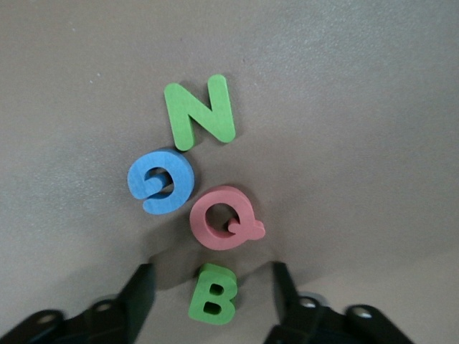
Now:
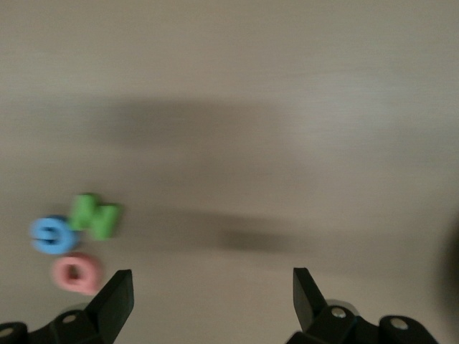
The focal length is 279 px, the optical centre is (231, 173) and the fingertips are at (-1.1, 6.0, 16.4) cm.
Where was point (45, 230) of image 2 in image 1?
[150, 177]
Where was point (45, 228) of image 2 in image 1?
[149, 172]
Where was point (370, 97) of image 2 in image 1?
out of view
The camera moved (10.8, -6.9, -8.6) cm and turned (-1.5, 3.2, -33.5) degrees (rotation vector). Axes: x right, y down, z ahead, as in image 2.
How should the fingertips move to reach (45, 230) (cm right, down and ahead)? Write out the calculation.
Match in image 1: (150, 177)
Lens distortion: small
Without the rotation = (150, 177) rotated by (1.5, -3.2, 33.5) degrees = (147, 119)
Shift in y = 119 − 230 = -111 px
Pixels from centre = 119 − 173 = -54 px
Depth = (focal length × move down − pixels from centre × move ahead) ÷ shift = (279 × (-6.9) − (-54) × (-8.6)) ÷ (-111) = (-1925.1 − 464.4) ÷ (-111) = -2389.5 ÷ (-111) = 21.5 cm
Right of the camera ≈ -14.5 cm
Down from the camera ≈ 4.5 cm
From the fingertips = (right, down, depth) − fingertips = (-14.5, 4.5, 21.5) − (-1.1, 6.0, 16.4) = (-13.4, -1.5, 5.1) cm
Between the fingers? no
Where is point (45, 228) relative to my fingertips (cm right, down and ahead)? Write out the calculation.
Match in image 1: (149, 172)
Lens distortion: small
Without the rotation = (149, 172) rotated by (1.5, -3.2, 33.5) degrees = (149, 115)
Shift in y = 115 − 228 = -113 px
Pixels from centre = 115 − 173 = -58 px
Depth = (focal length × move down − pixels from centre × move ahead) ÷ shift = (279 × (-6.9) − (-58) × (-8.6)) ÷ (-113) = (-1925.1 − 498.8) ÷ (-113) = -2423.9 ÷ (-113) = 21.5 cm
Right of the camera ≈ -14.5 cm
Down from the camera ≈ 4.3 cm
From the fingertips = (right, down, depth) − fingertips = (-14.5, 4.3, 21.5) − (-1.1, 6.0, 16.4) = (-13.4, -1.7, 5.1) cm
Between the fingers? no
